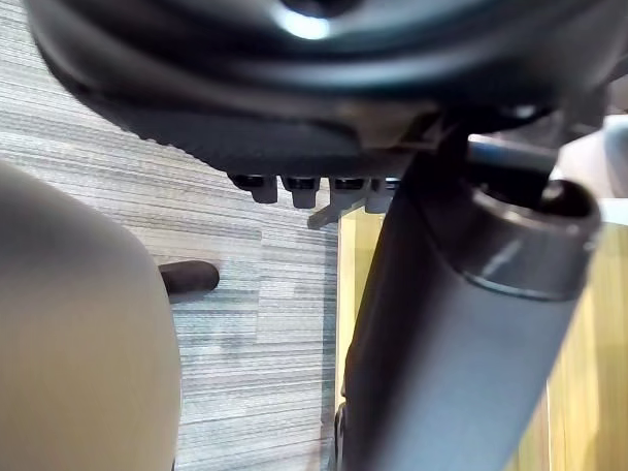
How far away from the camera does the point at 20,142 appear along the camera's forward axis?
46.9 cm

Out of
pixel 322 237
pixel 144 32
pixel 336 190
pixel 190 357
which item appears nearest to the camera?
pixel 144 32

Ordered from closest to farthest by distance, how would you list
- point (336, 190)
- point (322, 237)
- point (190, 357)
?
point (336, 190), point (190, 357), point (322, 237)

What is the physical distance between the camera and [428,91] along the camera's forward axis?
1.69 inches

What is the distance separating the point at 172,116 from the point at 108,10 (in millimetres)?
15

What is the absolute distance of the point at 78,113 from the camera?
0.500m

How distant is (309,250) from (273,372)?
0.238 metres

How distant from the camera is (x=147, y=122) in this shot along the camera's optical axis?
5.4 cm

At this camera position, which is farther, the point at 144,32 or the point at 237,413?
the point at 237,413

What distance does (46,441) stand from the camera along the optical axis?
10.7cm

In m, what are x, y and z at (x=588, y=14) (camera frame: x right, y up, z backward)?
(0.031, 0.025, -0.033)

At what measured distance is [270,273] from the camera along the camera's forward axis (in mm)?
582

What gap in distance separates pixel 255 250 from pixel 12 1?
0.531 m

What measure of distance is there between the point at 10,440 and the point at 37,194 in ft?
0.385

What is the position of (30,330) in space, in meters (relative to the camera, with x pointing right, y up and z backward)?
(-0.104, -0.035, -0.116)

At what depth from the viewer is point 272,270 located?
584 millimetres

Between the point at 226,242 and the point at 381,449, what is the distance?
1.758ft

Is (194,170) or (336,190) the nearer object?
(336,190)

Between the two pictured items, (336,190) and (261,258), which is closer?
(336,190)

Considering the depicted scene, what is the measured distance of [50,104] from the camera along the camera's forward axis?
0.488 m

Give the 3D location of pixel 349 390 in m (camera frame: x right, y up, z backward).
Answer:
(0.007, -0.031, -0.060)

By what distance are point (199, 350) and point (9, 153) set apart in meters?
0.400

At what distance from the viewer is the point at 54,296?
13.3 centimetres
